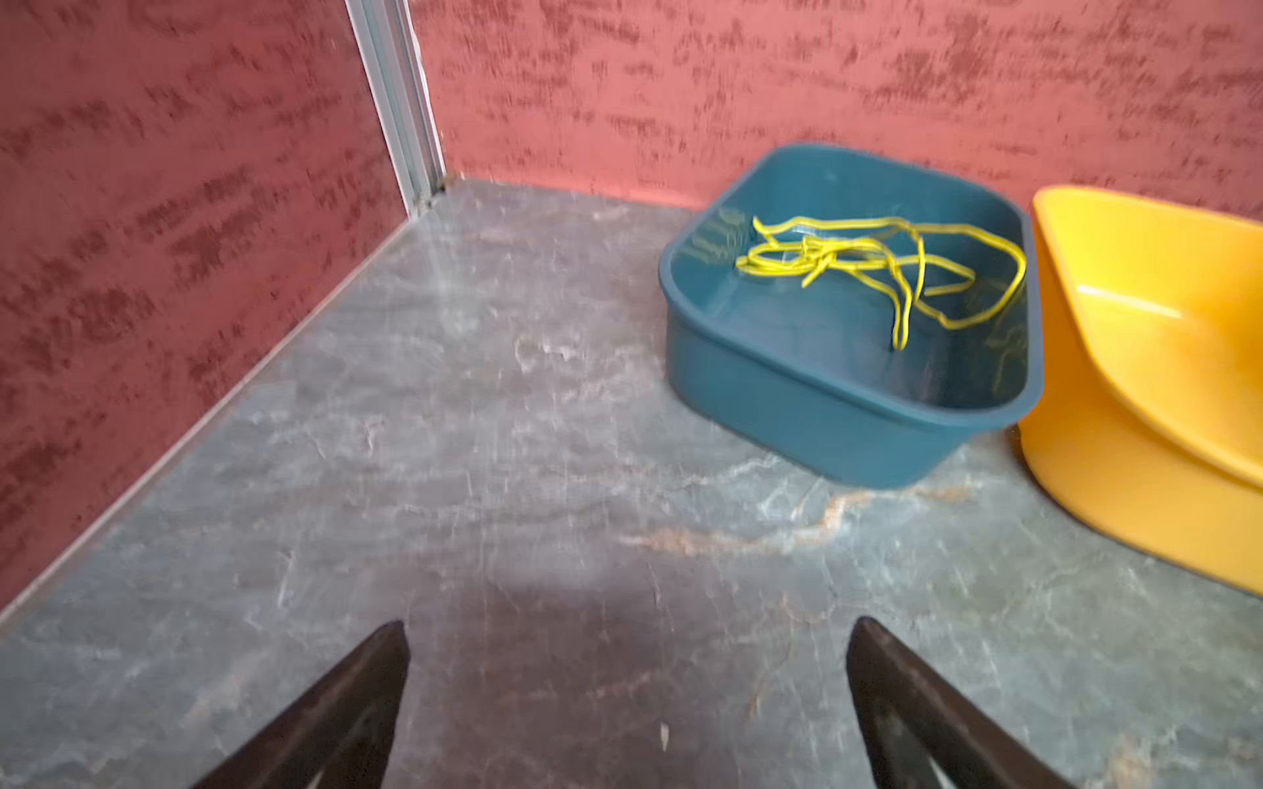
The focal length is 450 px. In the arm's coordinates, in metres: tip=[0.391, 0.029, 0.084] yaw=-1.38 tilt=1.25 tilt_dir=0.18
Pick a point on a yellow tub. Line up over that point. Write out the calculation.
Yellow tub: pixel (1142, 431)
Where the gripper would land: (610, 728)
Gap right in the picture ~ 0.201 m
Gap up in the picture ~ 0.078 m
Picture right, in the arm's axes = (cos(yaw), sin(yaw)) = (cos(-1.38), sin(-1.38)) = (0.190, -0.982)
Picture up, in the arm's axes = (-sin(yaw), cos(yaw)) = (0.982, 0.190)
Move = gap right * picture right + gap up * picture up = 0.201 * (0.190, -0.982) + 0.078 * (0.982, 0.190) = (0.115, -0.183) m
Goal = tip + move = (0.391, 0.029) + (0.115, -0.183) = (0.506, -0.154) m
Length of the move = sqrt(0.115**2 + (-0.183)**2) = 0.216 m
Lined up before moving (within 0.02 m)? 0.216 >= 0.02, so no
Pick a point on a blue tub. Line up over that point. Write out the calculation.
Blue tub: pixel (783, 363)
Where the gripper would land: (610, 728)
Gap right in the picture ~ 0.063 m
Gap up in the picture ~ 0.100 m
Picture right, in the arm's axes = (cos(yaw), sin(yaw)) = (cos(-1.38), sin(-1.38)) = (0.190, -0.982)
Picture up, in the arm's axes = (-sin(yaw), cos(yaw)) = (0.982, 0.190)
Move = gap right * picture right + gap up * picture up = 0.063 * (0.190, -0.982) + 0.100 * (0.982, 0.190) = (0.110, -0.043) m
Goal = tip + move = (0.391, 0.029) + (0.110, -0.043) = (0.501, -0.014) m
Length of the move = sqrt(0.110**2 + (-0.043)**2) = 0.118 m
Lined up before moving (within 0.02 m)? 0.118 >= 0.02, so no
